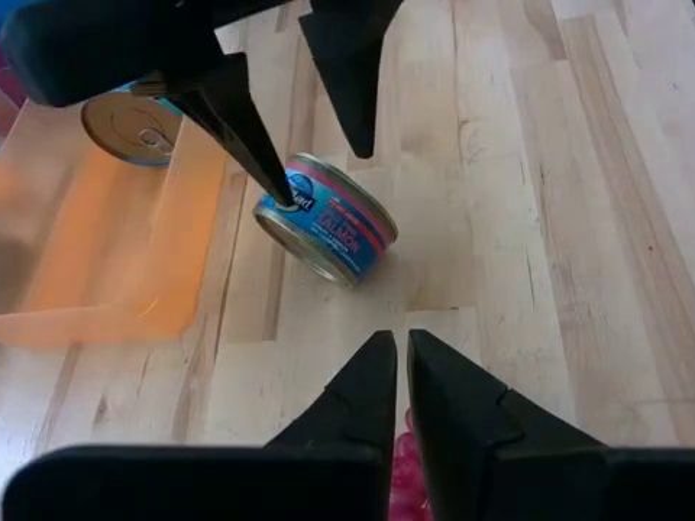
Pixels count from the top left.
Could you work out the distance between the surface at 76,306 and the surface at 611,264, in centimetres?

39.3 cm

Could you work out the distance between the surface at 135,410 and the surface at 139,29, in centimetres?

25.5 cm

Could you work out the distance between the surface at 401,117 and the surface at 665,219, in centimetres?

20.3 cm

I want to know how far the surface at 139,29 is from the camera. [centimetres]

15.1 cm

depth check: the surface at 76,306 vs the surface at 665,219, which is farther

the surface at 76,306

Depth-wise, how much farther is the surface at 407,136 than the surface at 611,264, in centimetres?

9.6 cm

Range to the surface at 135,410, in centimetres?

31.9 cm

